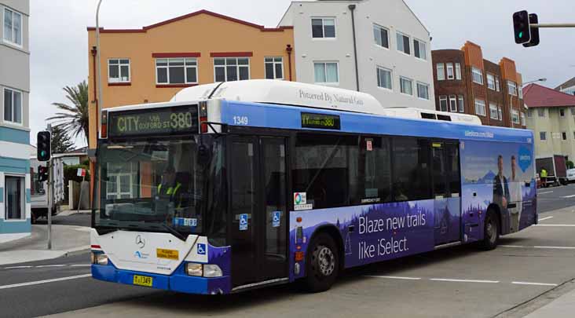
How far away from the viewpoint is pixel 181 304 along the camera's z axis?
9320 mm

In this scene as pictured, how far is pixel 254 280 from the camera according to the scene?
8.73 meters

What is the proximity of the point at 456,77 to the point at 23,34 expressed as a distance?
43.5 metres

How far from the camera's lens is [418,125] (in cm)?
1273

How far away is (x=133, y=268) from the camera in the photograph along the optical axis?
882cm

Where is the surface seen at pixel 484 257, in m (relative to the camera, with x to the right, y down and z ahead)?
(4.43, 2.21, 13.97)

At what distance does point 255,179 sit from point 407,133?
4.56 metres

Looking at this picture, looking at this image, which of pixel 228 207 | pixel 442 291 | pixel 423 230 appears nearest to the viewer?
pixel 228 207

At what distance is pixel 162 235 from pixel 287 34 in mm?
34214

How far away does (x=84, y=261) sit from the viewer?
17141 millimetres

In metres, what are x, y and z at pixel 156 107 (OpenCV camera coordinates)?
(-1.89, -0.74, 8.98)

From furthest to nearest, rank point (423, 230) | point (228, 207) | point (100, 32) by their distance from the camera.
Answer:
point (100, 32) → point (423, 230) → point (228, 207)

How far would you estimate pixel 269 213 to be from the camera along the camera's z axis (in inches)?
354

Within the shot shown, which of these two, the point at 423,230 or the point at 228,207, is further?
the point at 423,230

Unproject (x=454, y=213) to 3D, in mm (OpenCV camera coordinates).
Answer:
(3638, 1198, 13531)

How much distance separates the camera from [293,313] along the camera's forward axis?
8398mm

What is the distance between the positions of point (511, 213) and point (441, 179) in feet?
11.8

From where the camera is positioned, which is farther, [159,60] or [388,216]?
[159,60]

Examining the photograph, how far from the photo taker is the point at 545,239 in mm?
17203

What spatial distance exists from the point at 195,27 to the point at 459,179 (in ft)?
95.7

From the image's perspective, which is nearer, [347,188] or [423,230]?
[347,188]

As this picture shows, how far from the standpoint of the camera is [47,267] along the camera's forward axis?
50.9 ft

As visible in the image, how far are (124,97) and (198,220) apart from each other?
106 ft
